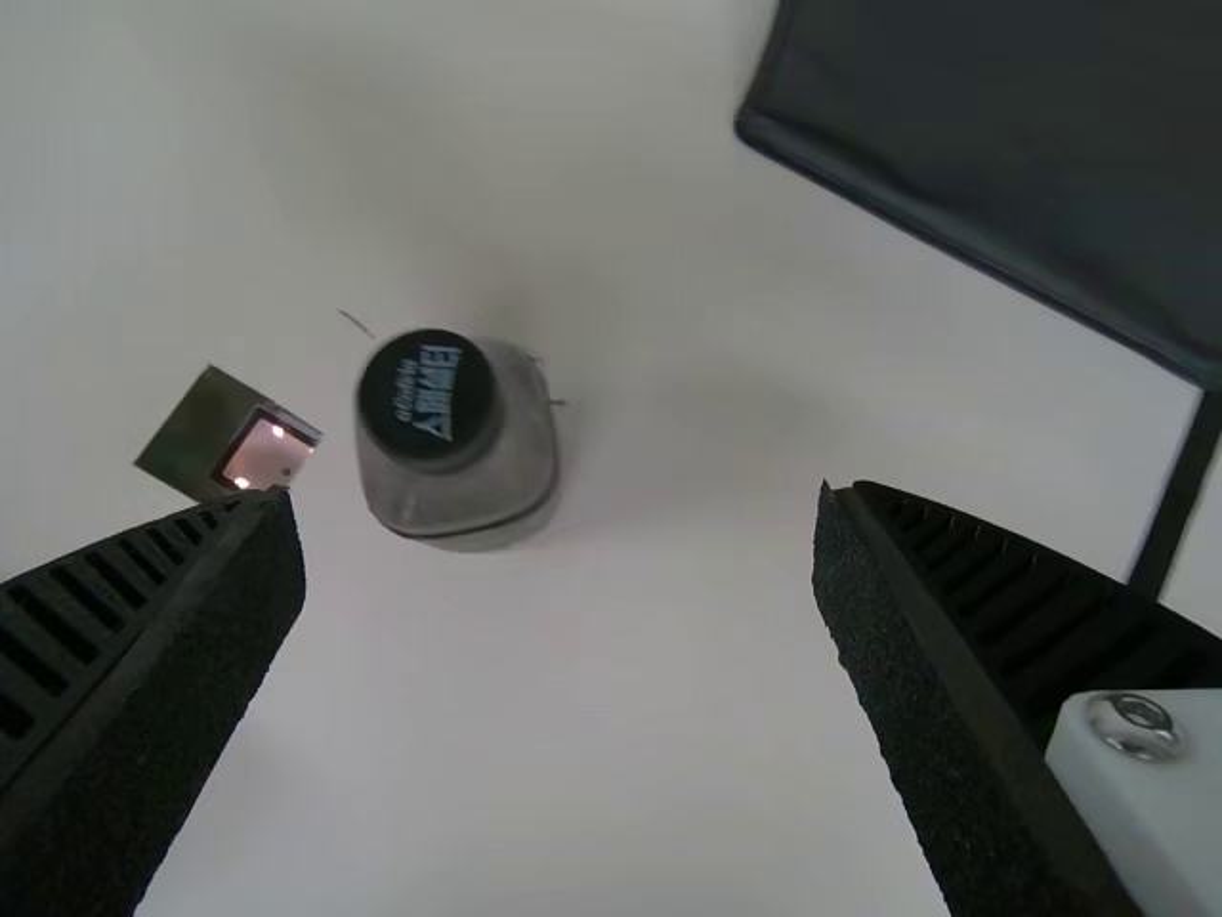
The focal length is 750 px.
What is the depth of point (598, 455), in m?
0.370
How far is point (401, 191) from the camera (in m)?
0.395
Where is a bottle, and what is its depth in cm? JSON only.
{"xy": [459, 444], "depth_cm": 20.3}
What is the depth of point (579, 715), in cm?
34.5
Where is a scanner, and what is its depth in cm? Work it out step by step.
Pixel: (233, 440)
Edge pixels: (173, 413), (283, 485)
Span in pixels = sqrt((283 - 173)^2 + (485 - 413)^2) = 131 px
Actual span ≈ 6.7 cm
Distance from the camera = focal length * actual span / span in pixels = 750 * 6.7 / 131 = 38.4 cm
